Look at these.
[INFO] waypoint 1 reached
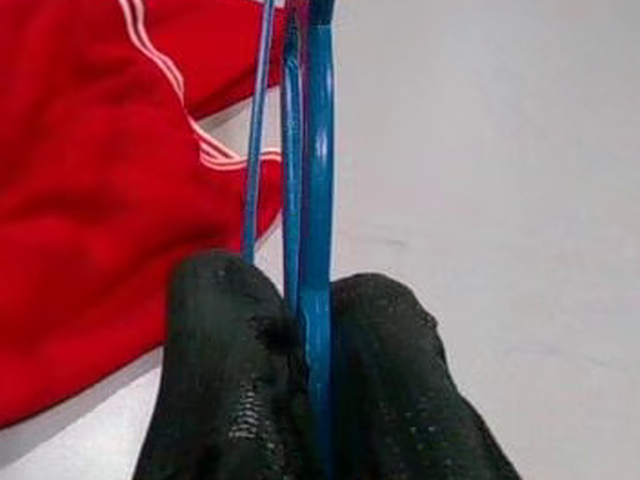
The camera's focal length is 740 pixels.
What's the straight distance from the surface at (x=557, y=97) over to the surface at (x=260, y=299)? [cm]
35.2
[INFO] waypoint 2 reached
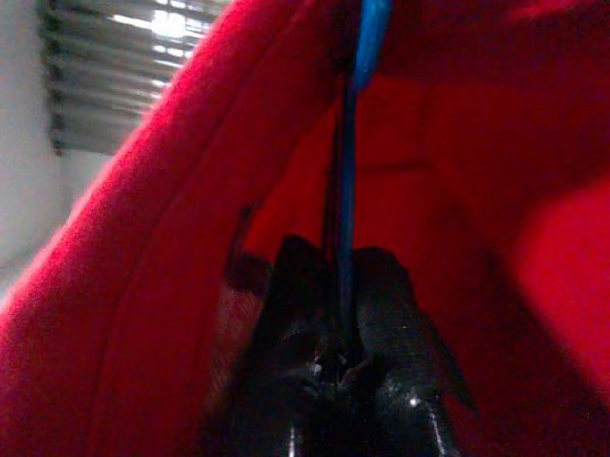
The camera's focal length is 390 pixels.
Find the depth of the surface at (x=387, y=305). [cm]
6.7
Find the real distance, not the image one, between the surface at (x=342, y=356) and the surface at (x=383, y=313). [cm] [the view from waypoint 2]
1.0
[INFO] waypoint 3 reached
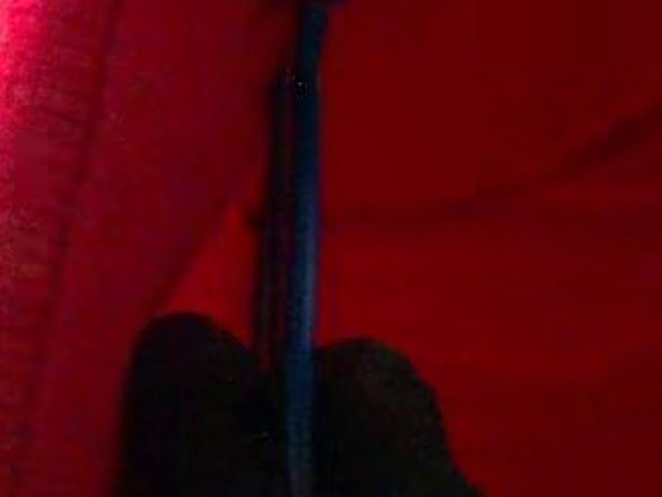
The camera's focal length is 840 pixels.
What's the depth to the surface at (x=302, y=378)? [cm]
7.7
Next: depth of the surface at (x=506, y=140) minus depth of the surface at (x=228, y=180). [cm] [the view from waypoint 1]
7.5
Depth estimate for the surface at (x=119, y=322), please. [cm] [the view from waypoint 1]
21.8
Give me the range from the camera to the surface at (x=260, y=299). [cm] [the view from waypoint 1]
8.1
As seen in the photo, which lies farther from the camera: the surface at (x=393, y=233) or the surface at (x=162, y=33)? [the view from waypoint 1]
surface at (x=162, y=33)
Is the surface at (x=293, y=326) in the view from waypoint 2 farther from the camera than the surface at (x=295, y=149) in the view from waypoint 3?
No.
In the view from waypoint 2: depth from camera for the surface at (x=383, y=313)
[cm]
6.5
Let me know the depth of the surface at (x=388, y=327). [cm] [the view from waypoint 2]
6.3
